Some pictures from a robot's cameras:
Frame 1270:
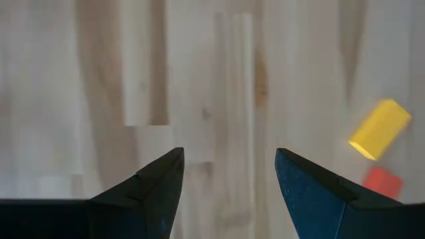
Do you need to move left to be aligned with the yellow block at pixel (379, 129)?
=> No.
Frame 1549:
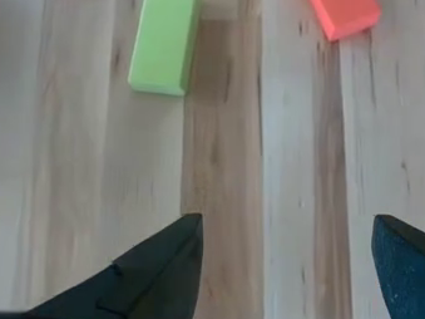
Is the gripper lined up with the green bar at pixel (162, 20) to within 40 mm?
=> No.
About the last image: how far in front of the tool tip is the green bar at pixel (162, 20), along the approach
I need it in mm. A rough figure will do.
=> 139 mm.
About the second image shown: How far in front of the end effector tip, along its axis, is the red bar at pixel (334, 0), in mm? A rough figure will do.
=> 141 mm.
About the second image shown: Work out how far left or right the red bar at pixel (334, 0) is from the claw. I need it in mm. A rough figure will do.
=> Right: 31 mm.
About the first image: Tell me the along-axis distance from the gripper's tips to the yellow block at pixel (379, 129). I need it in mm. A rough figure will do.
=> 110 mm.
